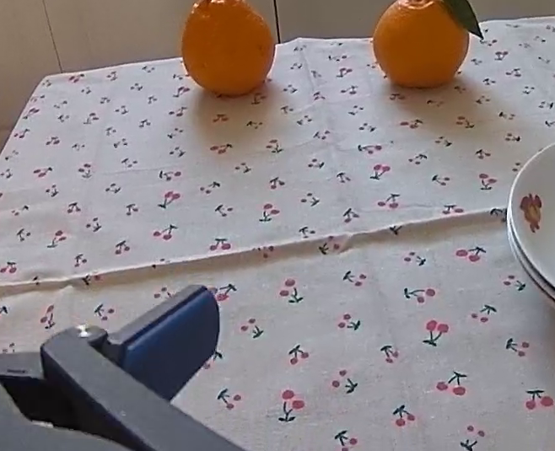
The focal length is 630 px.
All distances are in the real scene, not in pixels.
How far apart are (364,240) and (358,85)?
0.652 feet

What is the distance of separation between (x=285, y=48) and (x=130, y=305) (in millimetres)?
336

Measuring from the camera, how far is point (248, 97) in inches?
21.26

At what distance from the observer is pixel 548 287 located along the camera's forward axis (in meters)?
0.286

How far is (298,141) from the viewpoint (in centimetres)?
48.0

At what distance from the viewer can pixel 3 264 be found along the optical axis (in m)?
0.412

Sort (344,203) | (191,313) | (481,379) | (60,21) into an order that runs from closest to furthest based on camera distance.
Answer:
(191,313)
(481,379)
(344,203)
(60,21)

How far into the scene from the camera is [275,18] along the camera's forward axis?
1.171m

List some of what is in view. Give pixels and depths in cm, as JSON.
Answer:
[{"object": "cherry-print cloth", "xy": [297, 218], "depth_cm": 41.3}]

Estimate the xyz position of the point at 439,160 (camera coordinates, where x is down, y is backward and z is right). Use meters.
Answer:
(-0.046, -0.440, 0.116)

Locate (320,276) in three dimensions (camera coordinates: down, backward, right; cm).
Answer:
(3.0, -36.9, 2.4)

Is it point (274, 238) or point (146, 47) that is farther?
point (146, 47)

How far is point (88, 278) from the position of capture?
391mm

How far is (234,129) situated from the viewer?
0.505m

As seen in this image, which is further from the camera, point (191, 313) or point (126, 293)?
point (126, 293)

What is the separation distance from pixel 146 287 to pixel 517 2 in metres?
1.082

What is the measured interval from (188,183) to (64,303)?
0.132 m

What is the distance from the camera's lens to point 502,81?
20.32 inches
